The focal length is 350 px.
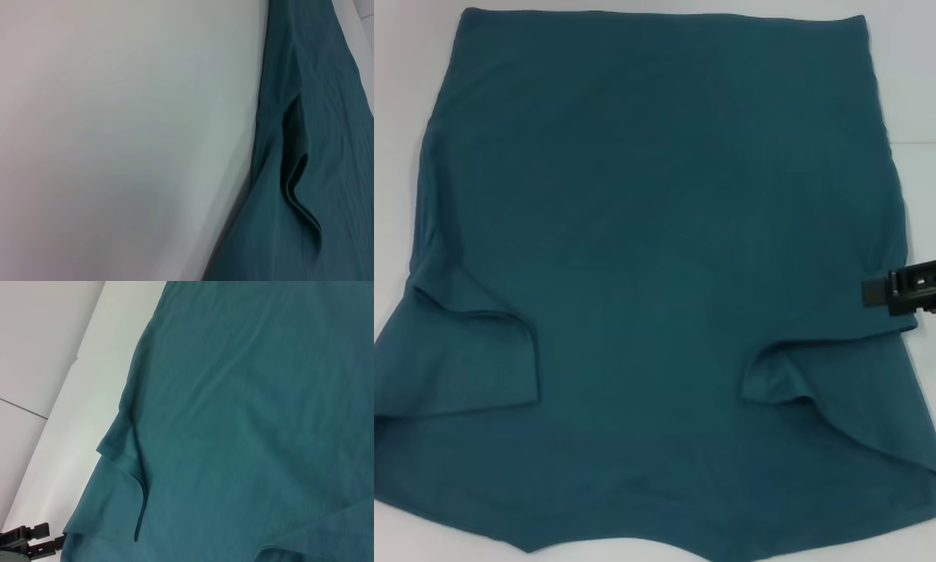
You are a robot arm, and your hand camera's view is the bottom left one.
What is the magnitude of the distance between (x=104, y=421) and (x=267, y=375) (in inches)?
13.07

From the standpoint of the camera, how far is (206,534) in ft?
1.19

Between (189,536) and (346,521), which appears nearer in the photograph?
(346,521)

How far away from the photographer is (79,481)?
23.68 inches

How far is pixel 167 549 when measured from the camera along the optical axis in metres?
0.39

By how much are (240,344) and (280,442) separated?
0.503 feet

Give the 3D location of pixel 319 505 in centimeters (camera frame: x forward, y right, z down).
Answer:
(29.1, 10.4, 6.7)

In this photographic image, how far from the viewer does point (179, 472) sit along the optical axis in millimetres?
430

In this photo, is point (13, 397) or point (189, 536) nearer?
point (189, 536)

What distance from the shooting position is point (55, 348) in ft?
2.76

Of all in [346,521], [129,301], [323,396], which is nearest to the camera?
[346,521]

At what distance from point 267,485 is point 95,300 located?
0.74 metres

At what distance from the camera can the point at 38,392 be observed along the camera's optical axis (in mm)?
827

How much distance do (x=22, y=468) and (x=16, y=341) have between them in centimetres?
28.4

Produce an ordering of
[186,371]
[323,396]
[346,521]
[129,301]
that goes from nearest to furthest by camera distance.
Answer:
[346,521]
[323,396]
[186,371]
[129,301]

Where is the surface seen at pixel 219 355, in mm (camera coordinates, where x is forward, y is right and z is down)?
(462, 37, -88)

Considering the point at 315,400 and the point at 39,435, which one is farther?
the point at 39,435

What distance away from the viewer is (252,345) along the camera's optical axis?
0.42 m

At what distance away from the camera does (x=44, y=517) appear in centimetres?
64.5

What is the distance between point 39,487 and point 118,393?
0.27m

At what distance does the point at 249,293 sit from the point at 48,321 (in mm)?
548

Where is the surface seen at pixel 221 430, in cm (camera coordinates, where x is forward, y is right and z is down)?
(40.5, 3.5, 0.9)

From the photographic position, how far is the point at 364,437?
0.938 feet
